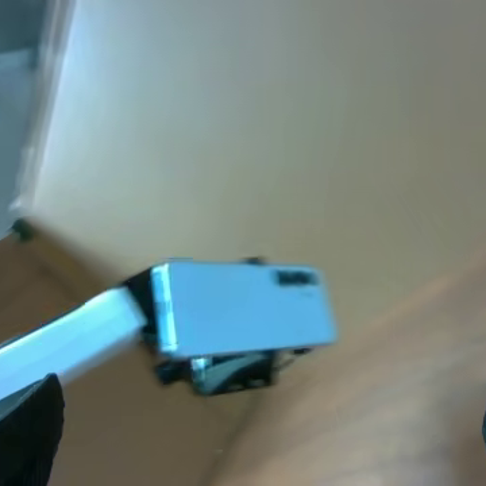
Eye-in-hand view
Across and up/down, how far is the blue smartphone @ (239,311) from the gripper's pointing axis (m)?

0.028 metres left and 0.112 metres down.

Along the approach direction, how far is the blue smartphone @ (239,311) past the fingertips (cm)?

20.6 centimetres.

